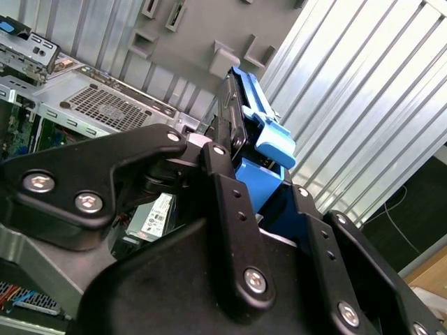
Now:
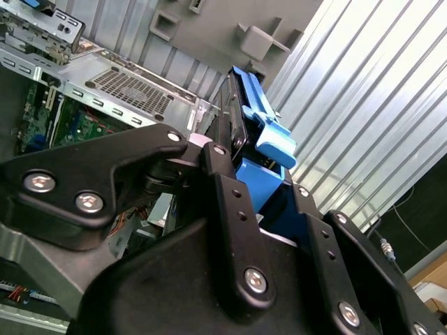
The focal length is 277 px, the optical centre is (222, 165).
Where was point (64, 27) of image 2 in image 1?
[39, 50]
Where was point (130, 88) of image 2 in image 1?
[106, 106]
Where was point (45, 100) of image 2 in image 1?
[28, 114]
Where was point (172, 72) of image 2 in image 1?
[152, 87]
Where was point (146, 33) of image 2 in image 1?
[126, 48]
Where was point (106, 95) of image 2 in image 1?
[80, 115]
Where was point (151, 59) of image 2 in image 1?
[131, 74]
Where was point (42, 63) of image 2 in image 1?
[17, 85]
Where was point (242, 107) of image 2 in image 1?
moved
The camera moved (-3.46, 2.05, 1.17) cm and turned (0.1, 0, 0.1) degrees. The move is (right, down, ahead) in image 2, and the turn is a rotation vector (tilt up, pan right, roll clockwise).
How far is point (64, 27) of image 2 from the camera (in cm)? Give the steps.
Match in image 1: (39, 50)
Lens distortion: small
Corrected for the turn = (39, 50) rotated by (-0.1, 0, -0.1) degrees = (39, 51)
Disparity in x = 39 − 64 = -25 px
Pixels from centre = 39 − 222 = -183 px
Depth = (focal length × move right − pixels from centre × move ahead) ÷ disparity = (277 × (-3.46) − (-183) × 1.17) ÷ (-25) = (-958.42 − (-214.11)) ÷ (-25) = -744.31 ÷ (-25) = 29.8 cm
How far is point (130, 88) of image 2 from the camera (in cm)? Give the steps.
Match in image 1: (106, 106)
Lens distortion: small
Corrected for the turn = (106, 106) rotated by (-0.1, 0, -0.1) degrees = (106, 107)
Disparity in x = 106 − 130 = -24 px
Pixels from centre = 106 − 222 = -116 px
Depth = (focal length × move right − pixels from centre × move ahead) ÷ disparity = (277 × (-3.46) − (-116) × 1.17) ÷ (-24) = (-958.42 − (-135.72)) ÷ (-24) = -822.7 ÷ (-24) = 34.3 cm
